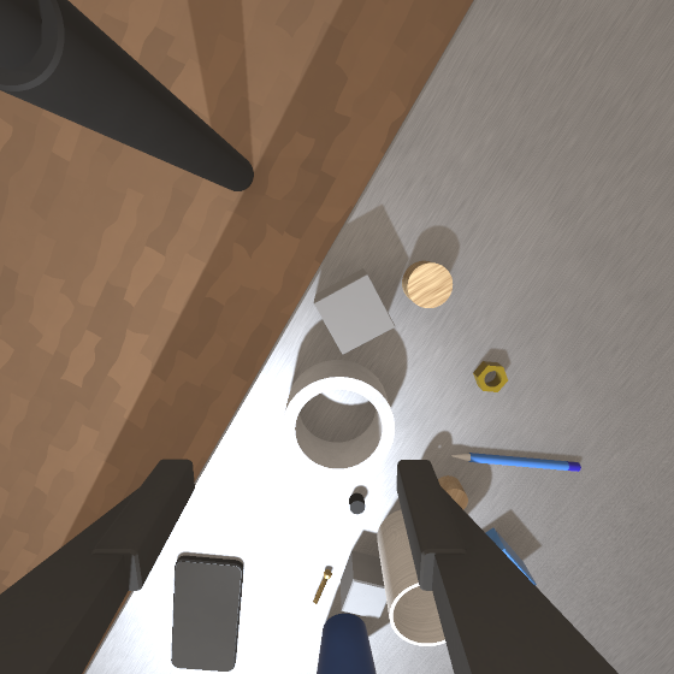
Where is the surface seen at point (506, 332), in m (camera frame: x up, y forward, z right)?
(0.004, 0.390, 0.160)

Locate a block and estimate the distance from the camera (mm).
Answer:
(353, 311), 332 mm

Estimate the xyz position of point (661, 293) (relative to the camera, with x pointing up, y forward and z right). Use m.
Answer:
(0.041, 0.384, 0.302)

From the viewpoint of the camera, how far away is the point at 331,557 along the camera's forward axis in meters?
0.45

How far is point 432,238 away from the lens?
36.7 cm

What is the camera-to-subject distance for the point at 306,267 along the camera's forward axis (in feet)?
3.77

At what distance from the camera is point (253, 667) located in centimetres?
48.5

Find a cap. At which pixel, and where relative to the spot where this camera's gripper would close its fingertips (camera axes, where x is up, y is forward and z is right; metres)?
(356, 503), offset (-0.133, 0.310, 0.031)

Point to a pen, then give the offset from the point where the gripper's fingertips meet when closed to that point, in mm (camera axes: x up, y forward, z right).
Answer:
(520, 461), offset (-89, 307, 196)

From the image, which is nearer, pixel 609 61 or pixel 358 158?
pixel 609 61

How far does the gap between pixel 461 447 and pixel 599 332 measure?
172 millimetres

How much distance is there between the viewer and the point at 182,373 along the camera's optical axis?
1218mm

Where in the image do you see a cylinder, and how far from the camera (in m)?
[427, 284], 0.350 m

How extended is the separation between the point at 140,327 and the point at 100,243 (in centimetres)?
24.9

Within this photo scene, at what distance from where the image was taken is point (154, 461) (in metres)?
1.29

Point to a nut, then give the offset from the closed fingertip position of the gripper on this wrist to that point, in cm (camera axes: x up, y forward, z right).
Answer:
(496, 382), offset (-0.7, 28.6, 16.4)

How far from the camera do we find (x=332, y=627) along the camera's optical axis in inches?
17.83

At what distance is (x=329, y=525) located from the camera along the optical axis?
439 mm

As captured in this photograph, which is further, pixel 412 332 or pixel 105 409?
pixel 105 409

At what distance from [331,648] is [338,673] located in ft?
0.10

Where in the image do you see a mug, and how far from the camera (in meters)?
(401, 578), 0.358 meters

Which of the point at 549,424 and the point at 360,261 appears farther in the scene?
the point at 549,424

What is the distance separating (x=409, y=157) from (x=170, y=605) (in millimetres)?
530
